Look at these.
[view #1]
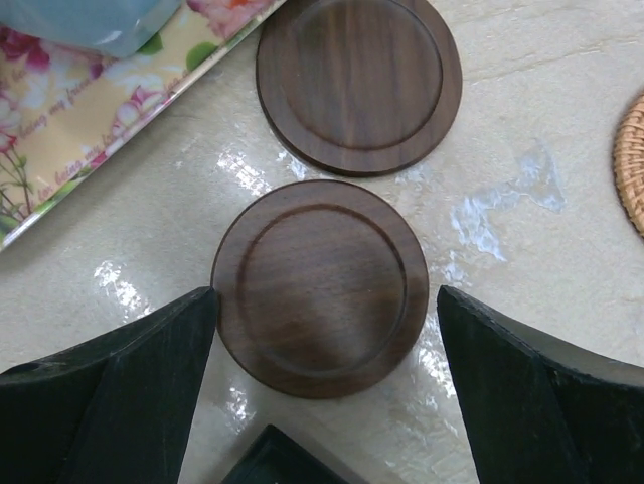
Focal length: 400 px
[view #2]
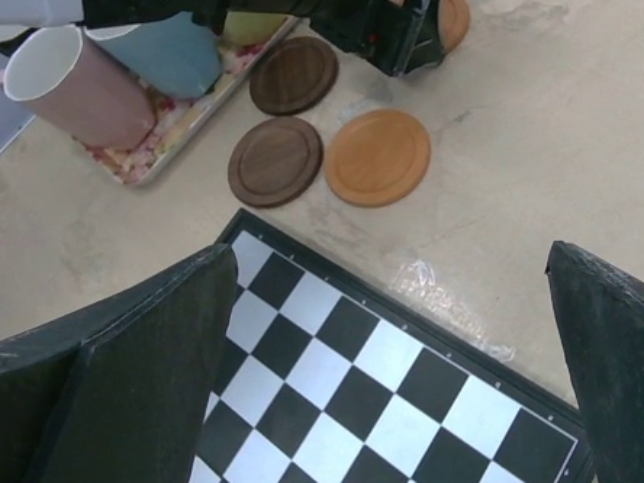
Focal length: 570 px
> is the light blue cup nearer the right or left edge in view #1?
Left
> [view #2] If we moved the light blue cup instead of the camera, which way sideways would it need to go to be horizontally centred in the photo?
Right
